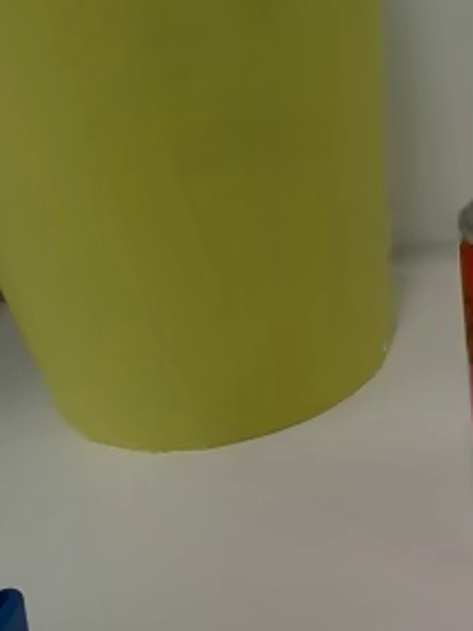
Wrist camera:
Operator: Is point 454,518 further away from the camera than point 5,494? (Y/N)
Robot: N
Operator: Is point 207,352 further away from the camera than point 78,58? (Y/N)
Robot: Y
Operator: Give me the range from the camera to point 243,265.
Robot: ~0.314 meters
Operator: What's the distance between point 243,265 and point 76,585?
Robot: ~0.121 meters
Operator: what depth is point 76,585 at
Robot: ~0.286 meters
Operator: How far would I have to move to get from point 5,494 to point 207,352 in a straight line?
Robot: ~0.096 meters
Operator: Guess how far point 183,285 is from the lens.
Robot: ~0.313 meters
